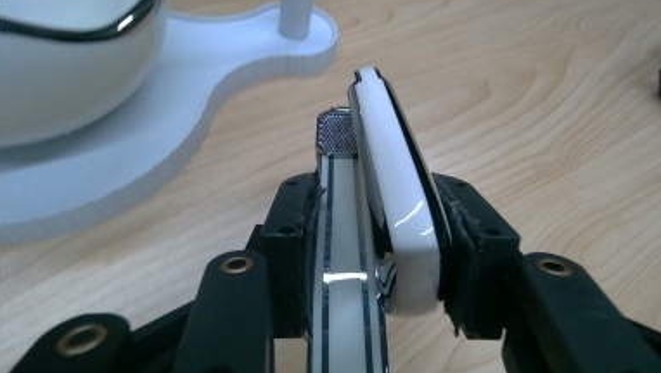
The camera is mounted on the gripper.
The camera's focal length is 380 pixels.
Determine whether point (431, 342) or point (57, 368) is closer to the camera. point (57, 368)
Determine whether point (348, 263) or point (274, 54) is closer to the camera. point (348, 263)
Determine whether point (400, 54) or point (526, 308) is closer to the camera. point (526, 308)
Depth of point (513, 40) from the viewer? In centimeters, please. about 30.1 cm
